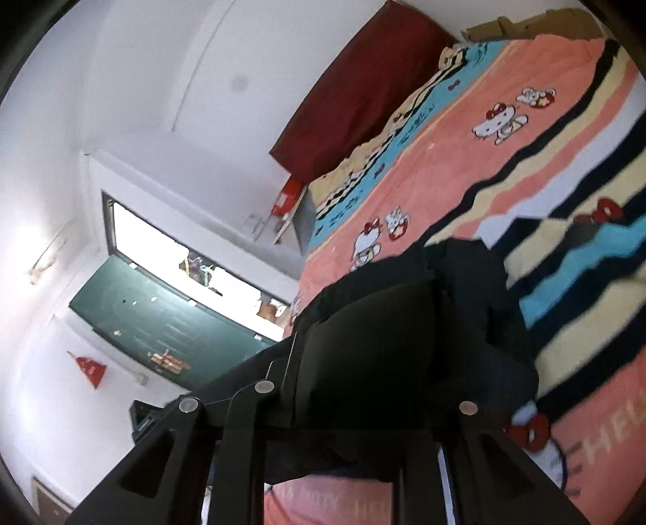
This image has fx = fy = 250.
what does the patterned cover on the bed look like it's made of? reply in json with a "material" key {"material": "soft fabric"}
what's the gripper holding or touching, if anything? a piece of black fabric
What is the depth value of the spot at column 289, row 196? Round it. Around 165 centimeters.
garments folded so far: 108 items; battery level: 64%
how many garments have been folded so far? 108 items have been folded so far.
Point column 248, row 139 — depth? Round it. I'd say 165 centimeters.
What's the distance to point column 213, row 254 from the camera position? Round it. Around 156 centimeters.
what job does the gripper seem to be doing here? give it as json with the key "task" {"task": "handling a piece of black clothing on a bed"}
